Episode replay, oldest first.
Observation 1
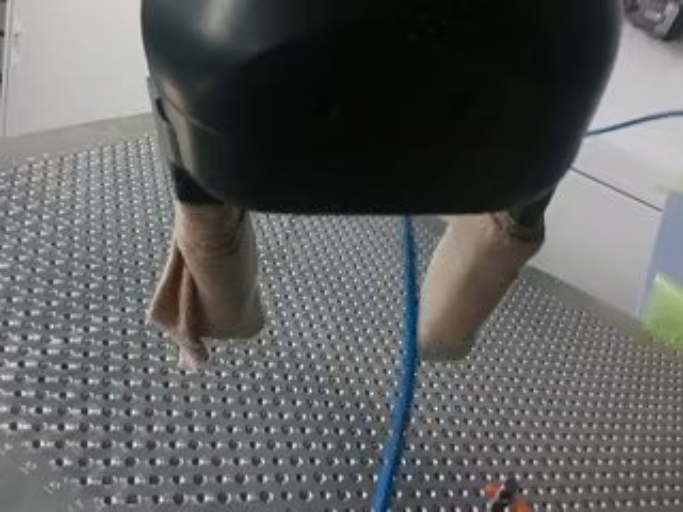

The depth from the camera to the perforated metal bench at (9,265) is 53 centimetres.
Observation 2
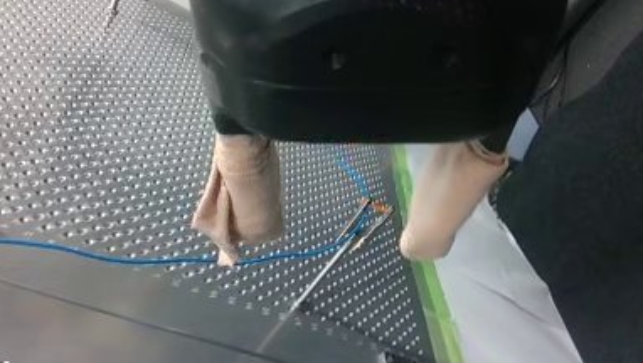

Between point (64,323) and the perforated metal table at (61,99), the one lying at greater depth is the perforated metal table at (61,99).
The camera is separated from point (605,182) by 97 centimetres.
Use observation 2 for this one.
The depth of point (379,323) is 63 centimetres.
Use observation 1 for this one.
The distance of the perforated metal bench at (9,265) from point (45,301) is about 5 centimetres.
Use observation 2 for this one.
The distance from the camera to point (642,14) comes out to 129 centimetres.
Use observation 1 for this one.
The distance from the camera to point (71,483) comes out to 38 centimetres.
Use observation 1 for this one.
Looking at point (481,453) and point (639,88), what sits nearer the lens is point (481,453).
